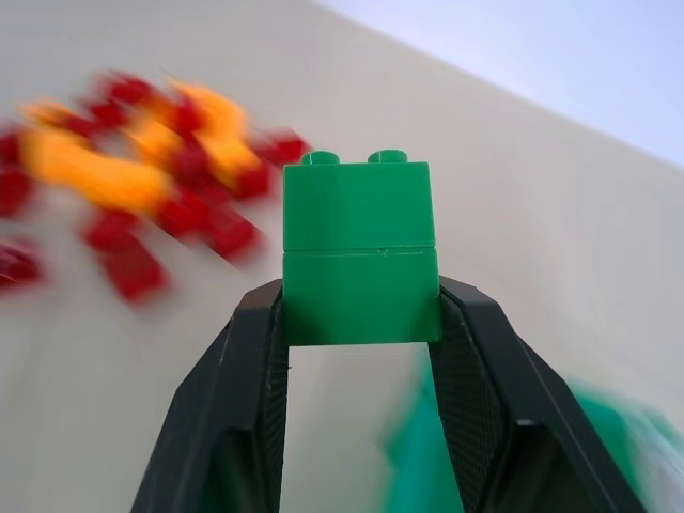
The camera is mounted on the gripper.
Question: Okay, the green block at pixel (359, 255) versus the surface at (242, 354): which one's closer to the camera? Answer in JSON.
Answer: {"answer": "surface at (242, 354)"}

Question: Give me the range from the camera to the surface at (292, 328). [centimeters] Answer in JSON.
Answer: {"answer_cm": 8.6}

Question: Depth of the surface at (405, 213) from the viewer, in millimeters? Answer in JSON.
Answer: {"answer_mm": 91}

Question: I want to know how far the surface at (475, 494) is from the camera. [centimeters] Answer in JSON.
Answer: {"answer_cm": 6.7}

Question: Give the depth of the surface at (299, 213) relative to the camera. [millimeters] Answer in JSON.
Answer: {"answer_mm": 91}

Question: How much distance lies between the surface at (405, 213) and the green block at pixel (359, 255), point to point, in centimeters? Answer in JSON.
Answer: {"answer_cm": 1.4}

